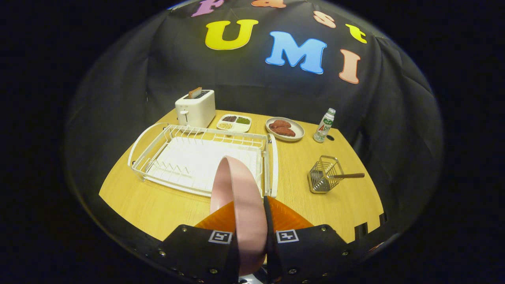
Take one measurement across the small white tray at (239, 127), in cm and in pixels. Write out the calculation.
Real span ≈ 16.6 cm
Edge pixels: (218, 120), (250, 125)
Apparent span = √((250 − 218)² + (125 − 120)²) = 32 px
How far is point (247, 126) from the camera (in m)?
0.618
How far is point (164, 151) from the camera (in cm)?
39.7
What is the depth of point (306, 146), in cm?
57.3
